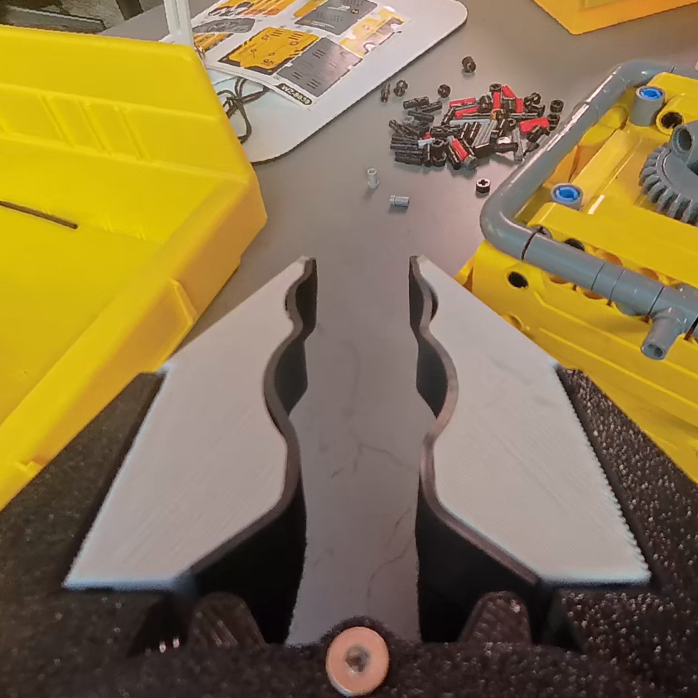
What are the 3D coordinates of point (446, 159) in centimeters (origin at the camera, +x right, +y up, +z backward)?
(5.6, 10.8, -29.5)

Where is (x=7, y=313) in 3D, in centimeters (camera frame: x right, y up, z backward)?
(-16.6, 1.9, -27.0)

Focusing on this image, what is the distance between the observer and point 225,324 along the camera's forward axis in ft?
0.36

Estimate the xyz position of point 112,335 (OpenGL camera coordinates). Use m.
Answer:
(-0.080, 0.006, -0.188)

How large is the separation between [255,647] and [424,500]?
0.03 m

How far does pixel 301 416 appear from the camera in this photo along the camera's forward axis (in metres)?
0.22

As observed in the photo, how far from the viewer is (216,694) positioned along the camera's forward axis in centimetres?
5.2

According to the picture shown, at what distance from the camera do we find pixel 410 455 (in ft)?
0.67

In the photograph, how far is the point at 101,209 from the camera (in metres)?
0.29

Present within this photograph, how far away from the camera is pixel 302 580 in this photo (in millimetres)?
186

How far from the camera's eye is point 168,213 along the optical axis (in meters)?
0.27

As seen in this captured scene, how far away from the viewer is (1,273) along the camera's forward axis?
28.9cm

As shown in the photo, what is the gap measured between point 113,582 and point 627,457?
71mm

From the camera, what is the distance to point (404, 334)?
235 millimetres
